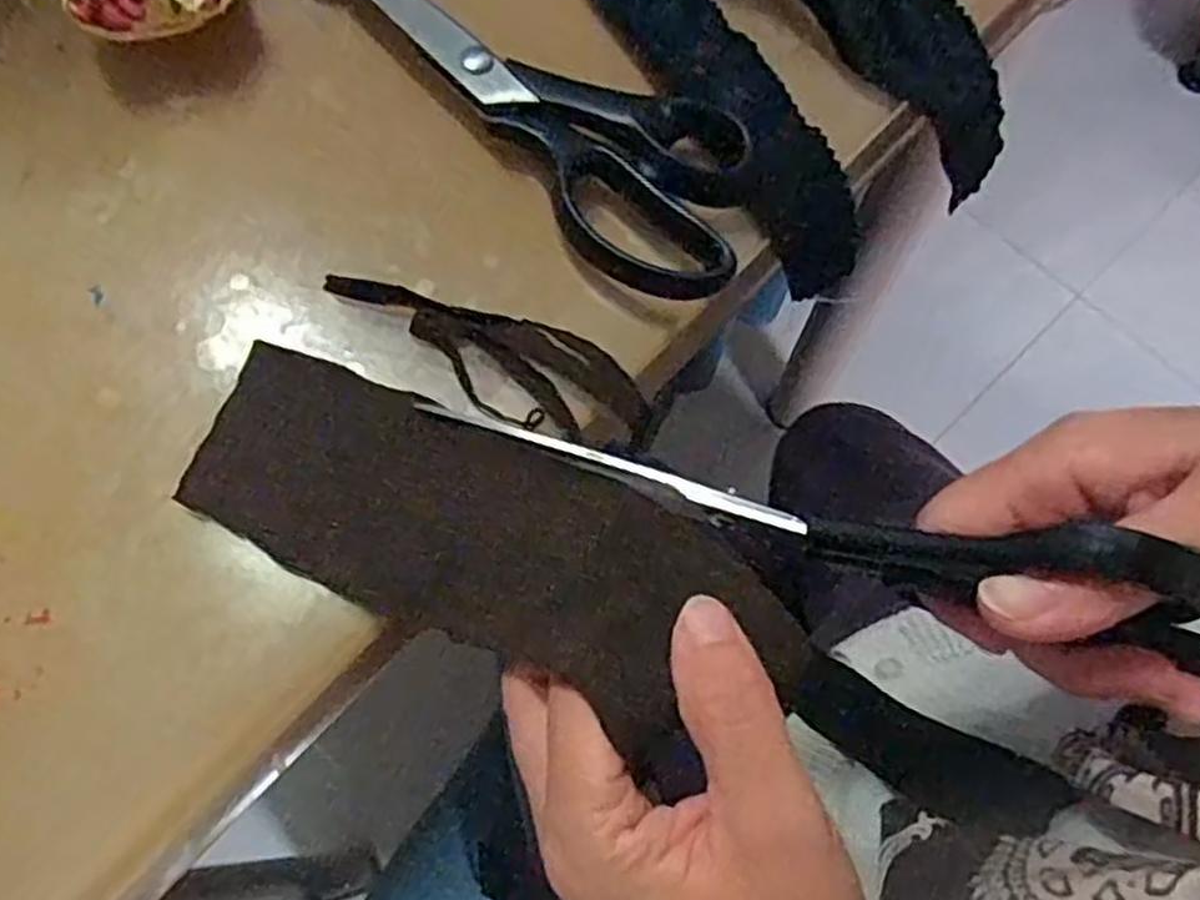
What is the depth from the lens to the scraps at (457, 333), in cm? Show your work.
Edges: (325, 290), (645, 397)
Physical size across the line of sight ≈ 11.2 cm
Apparent size = √((645 - 325)² + (397 - 290)²) = 337 px
Focal length ≈ 880 px
Depth = focal length × physical size / apparent size = 880 × 11.2 / 337 = 29.2 cm
